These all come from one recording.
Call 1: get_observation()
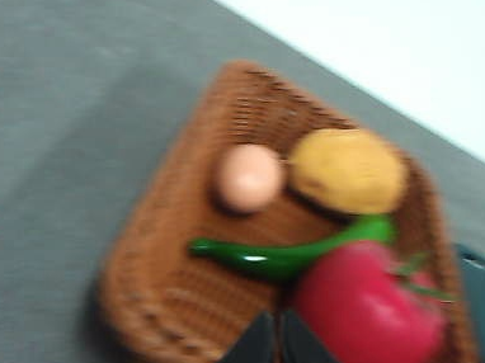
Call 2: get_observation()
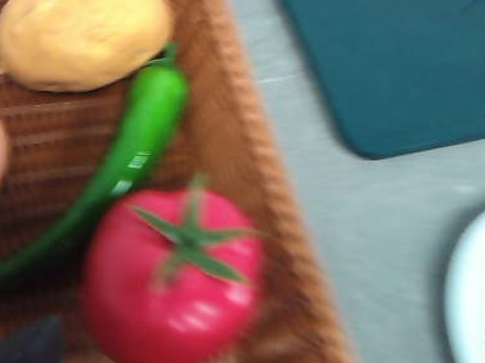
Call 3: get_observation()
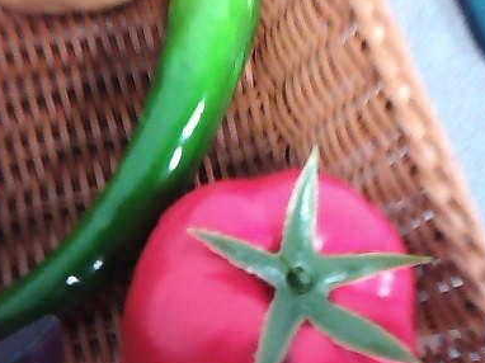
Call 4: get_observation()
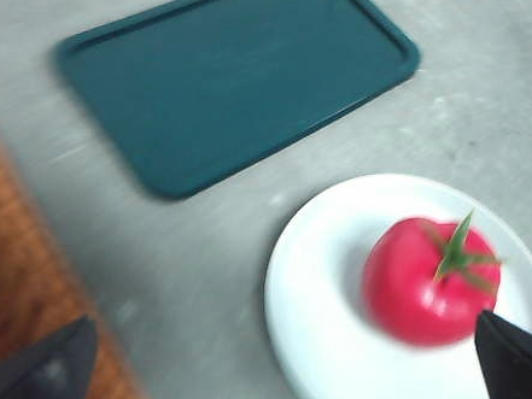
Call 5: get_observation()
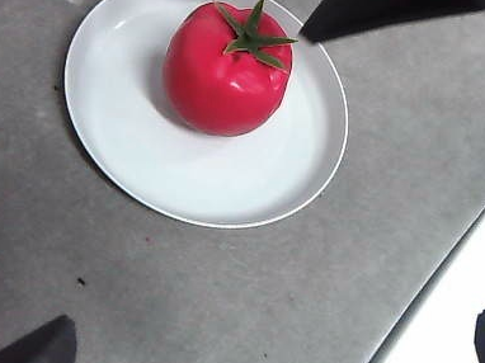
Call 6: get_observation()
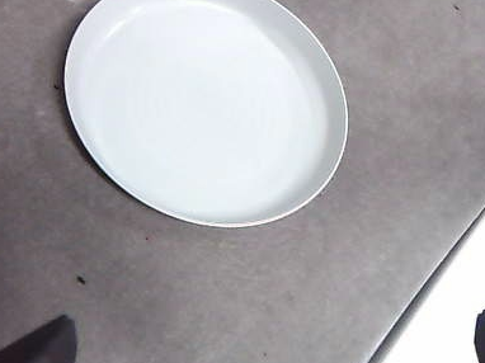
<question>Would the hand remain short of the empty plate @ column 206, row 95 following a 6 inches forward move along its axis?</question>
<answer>yes</answer>
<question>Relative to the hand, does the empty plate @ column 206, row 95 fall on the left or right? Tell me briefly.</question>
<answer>Left, no doubt.</answer>
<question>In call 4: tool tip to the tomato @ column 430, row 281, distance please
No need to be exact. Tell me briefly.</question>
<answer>Around 8 inches, I'd say.</answer>
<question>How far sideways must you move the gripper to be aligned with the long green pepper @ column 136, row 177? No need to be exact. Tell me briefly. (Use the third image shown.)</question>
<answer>Just about 2 inches to the left.</answer>
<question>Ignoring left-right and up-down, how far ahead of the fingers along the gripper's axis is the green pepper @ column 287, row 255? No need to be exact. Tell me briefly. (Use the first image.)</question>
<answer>8 inches in the pointing direction.</answer>
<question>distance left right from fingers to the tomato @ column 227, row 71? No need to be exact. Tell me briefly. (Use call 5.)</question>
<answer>Should be 1 inch to the left.</answer>
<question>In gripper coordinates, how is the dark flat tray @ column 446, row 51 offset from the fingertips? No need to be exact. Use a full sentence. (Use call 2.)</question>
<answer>Travel 5 inches to the right, 1 inch up and 13 inches forward.</answer>
